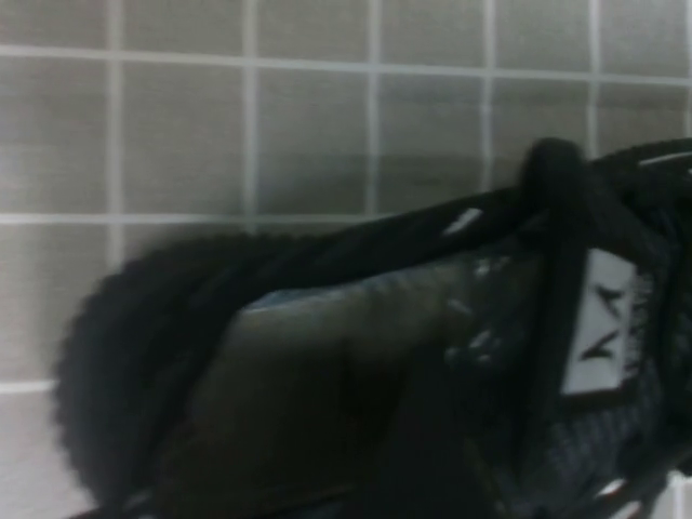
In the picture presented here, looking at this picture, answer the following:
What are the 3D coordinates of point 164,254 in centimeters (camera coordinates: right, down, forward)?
(-5.2, -0.4, 19.6)

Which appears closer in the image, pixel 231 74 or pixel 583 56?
pixel 231 74

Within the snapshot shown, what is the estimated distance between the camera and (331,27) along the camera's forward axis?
0.206 m

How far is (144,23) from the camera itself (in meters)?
0.194

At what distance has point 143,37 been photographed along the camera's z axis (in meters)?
0.194

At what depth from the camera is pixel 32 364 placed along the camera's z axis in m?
0.189

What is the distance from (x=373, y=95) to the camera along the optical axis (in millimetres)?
209

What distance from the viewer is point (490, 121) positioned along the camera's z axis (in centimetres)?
21.8

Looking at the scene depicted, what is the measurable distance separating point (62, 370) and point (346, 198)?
0.325ft

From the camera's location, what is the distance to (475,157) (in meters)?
0.217

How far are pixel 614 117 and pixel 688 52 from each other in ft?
0.126

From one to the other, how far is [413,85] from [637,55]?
3.29 inches

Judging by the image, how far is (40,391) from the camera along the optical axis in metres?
0.189

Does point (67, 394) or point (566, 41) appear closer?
point (67, 394)

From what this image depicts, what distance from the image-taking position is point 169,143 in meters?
0.196

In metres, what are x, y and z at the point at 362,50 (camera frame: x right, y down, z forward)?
(0.008, -0.069, 0.208)

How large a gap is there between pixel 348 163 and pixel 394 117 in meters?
0.022

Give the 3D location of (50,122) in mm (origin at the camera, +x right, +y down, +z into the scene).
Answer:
(-83, -41, 189)

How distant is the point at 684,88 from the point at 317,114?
5.30 inches

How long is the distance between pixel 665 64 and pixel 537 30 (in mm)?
50

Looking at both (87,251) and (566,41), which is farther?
(566,41)
